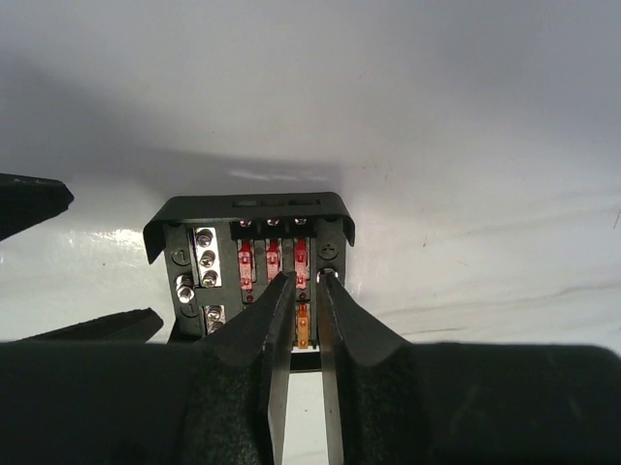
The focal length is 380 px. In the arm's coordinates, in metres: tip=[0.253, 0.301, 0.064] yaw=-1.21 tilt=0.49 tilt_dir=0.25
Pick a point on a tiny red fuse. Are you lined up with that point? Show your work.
Tiny red fuse: at (273, 256)
Spot straight below the gripper: (297, 253)
Gap right in the picture ≈ -0.011 m
Gap up in the picture ≈ 0.002 m
Picture right, in the arm's axes = (cos(yaw), sin(yaw)) = (cos(-1.21), sin(-1.21)) = (0.353, -0.936)
Picture up, in the arm's axes = (-sin(yaw), cos(yaw)) = (0.936, 0.353)
Move = gap right × picture right + gap up × picture up = -0.011 × (0.353, -0.936) + 0.002 × (0.936, 0.353) = (-0.002, 0.011) m
New position = tip + move = (0.253, 0.301) + (-0.002, 0.011) = (0.251, 0.312) m
Length of the move = √((-0.002)² + 0.011²) = 0.011 m
Lined up (within 0.02 m)? 0.011 < 0.02, so yes
